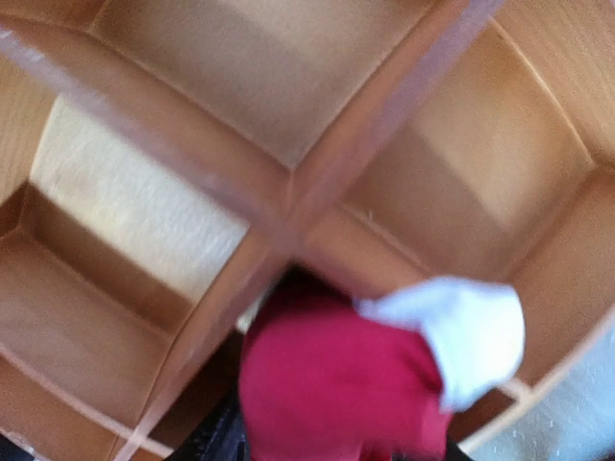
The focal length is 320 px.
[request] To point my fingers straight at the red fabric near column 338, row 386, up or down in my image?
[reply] up
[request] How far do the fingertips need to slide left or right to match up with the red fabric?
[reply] 3 mm right
